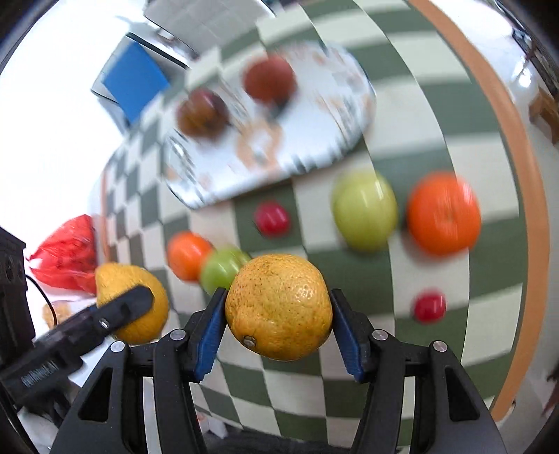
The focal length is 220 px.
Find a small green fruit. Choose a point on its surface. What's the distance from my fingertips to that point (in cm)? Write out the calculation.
Where the fingertips would meet: at (279, 296), depth ≈ 12.9 cm
Small green fruit: at (220, 266), depth ≈ 20.1 cm
Forward = object depth - fingertip depth = 20.1 - 12.9 = 7.2 cm
Right of the fingertips ≈ -5.6 cm
Down from the fingertips ≈ -0.8 cm
Straight-line distance = √(forward² + right² + down²) = √(7.2² + (-5.6)² + (-0.8)²) = 9.2 cm
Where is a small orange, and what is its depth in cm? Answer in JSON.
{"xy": [187, 256], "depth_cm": 22.5}
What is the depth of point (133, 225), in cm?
37.7
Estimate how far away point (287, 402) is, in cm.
22.6
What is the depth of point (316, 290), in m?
0.095
